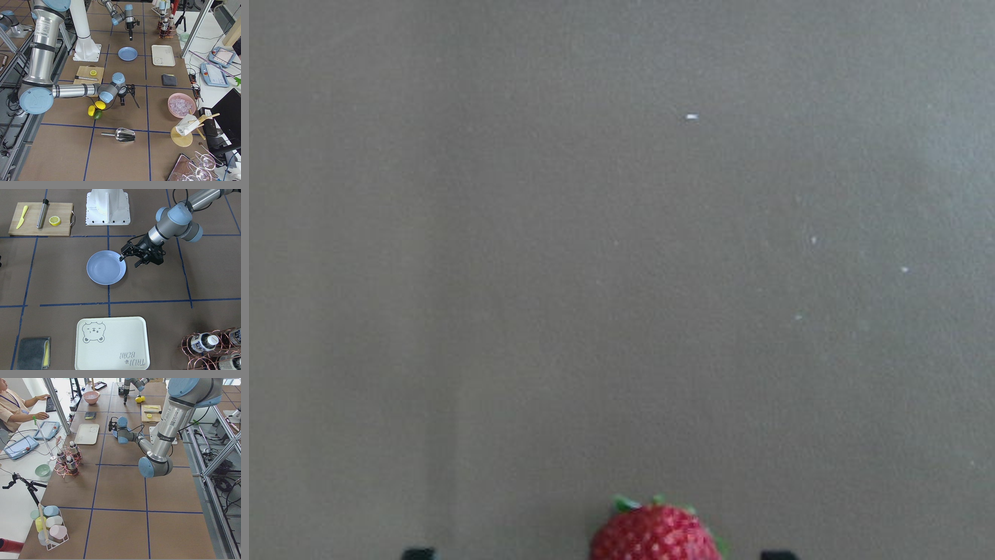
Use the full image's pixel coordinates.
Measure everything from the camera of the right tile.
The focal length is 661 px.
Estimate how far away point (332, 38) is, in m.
0.188
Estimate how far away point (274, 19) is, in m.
0.190
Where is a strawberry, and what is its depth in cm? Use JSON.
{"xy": [654, 534], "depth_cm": 14.7}
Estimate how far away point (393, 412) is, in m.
0.176
